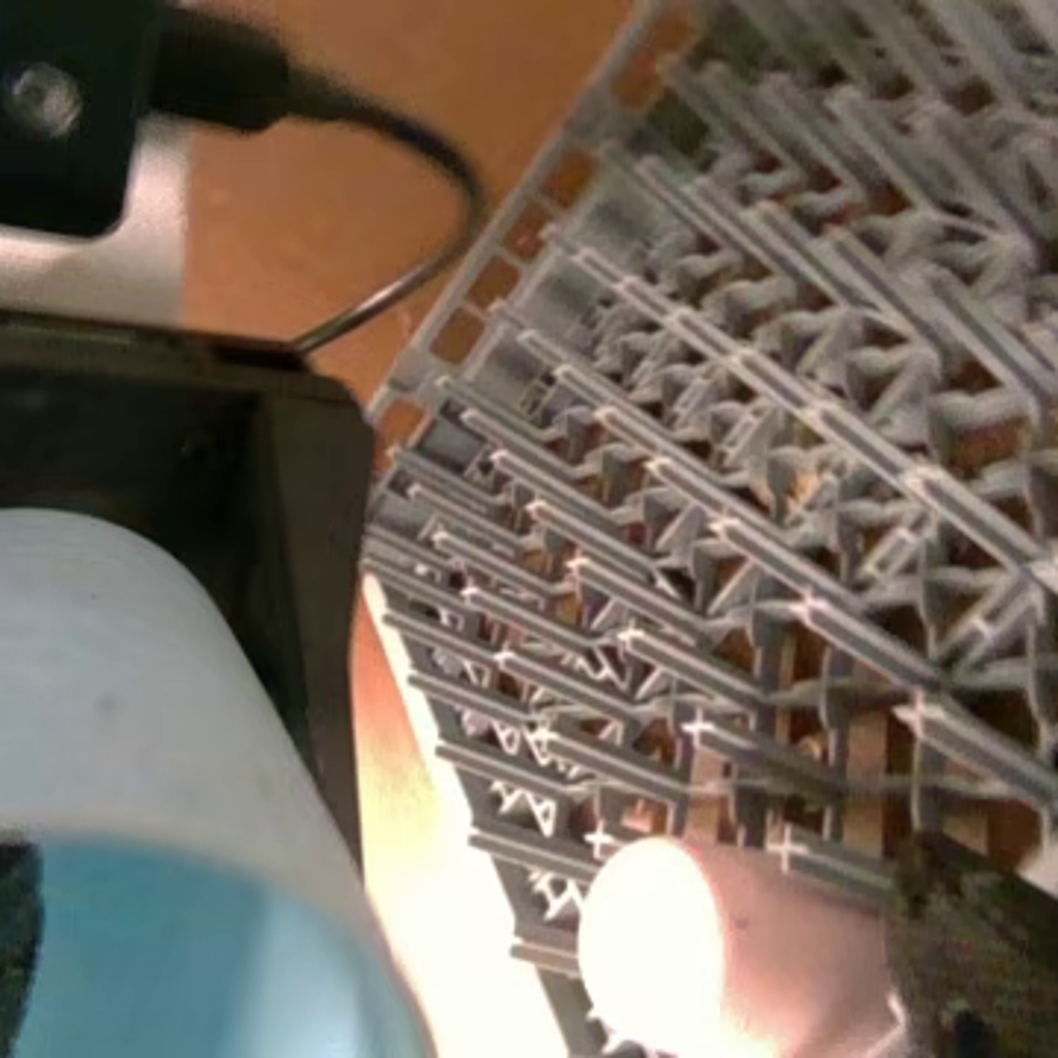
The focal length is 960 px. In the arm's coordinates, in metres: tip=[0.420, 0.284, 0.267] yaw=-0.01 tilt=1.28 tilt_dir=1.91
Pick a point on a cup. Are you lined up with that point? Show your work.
Cup: pixel (27, 709)
Going straight down, the gripper lands: right of the picture
Gap right in the picture ≈ -0.008 m
Gap up in the picture ≈ 0.007 m
Picture right, in the arm's axes = (cos(yaw), sin(yaw)) = (cos(-0.01), sin(-0.01)) = (1.000, -0.010)
Picture up, in the arm's axes = (-sin(yaw), cos(yaw)) = (0.010, 1.000)
Move = gap right × picture right + gap up × picture up = -0.008 × (1.000, -0.010) + 0.007 × (0.010, 1.000) = (-0.008, 0.007) m
New position = tip + move = (0.420, 0.284) + (-0.008, 0.007) = (0.412, 0.291) m
Distance to move = √((-0.008)² + 0.007²) = 0.011 m
Lined up (within 0.02 m)? 0.011 < 0.02, so yes
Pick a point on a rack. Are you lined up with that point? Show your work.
Rack: pixel (821, 624)
Going straight down, the gripper lands: right of the picture
Gap right in the picture ≈ -0.075 m
Gap up in the picture ≈ 0.183 m
Picture right, in the arm's axes = (cos(yaw), sin(yaw)) = (cos(-0.01), sin(-0.01)) = (1.000, -0.010)
Picture up, in the arm's axes = (-sin(yaw), cos(yaw)) = (0.010, 1.000)
Move = gap right × picture right + gap up × picture up = -0.075 × (1.000, -0.010) + 0.183 × (0.010, 1.000) = (-0.073, 0.184) m
New position = tip + move = (0.420, 0.284) + (-0.073, 0.184) = (0.347, 0.468) m
Distance to move = √((-0.073)² + 0.184²) = 0.198 m
Lined up (within 0.02 m)? 0.198 ≥ 0.02, so no
